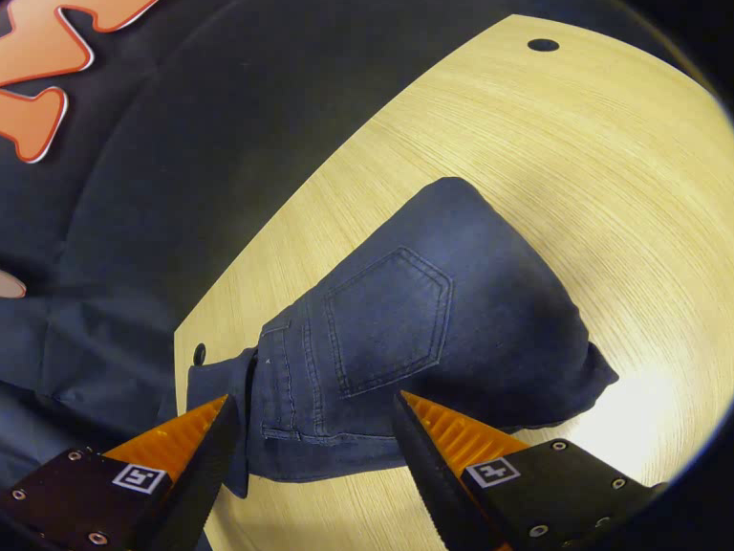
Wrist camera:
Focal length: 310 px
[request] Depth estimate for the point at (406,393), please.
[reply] 0.144m from the camera.
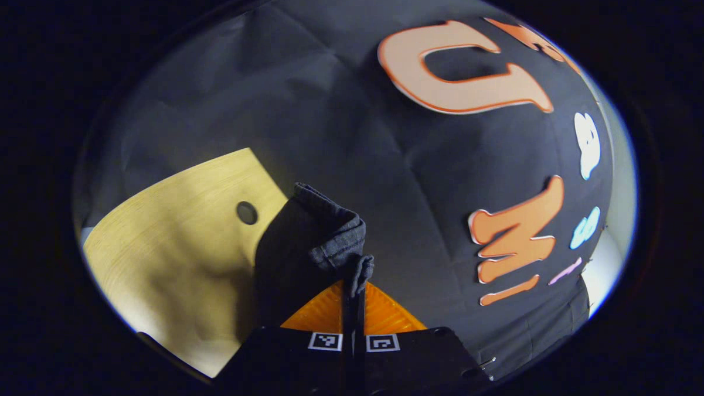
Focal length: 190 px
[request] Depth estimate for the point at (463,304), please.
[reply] 0.554m from the camera.
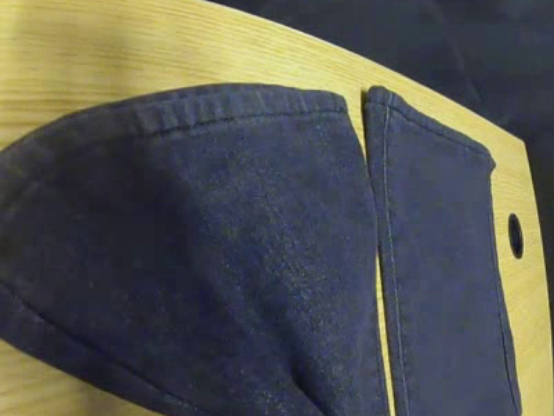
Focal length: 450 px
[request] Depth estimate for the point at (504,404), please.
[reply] 0.339m from the camera.
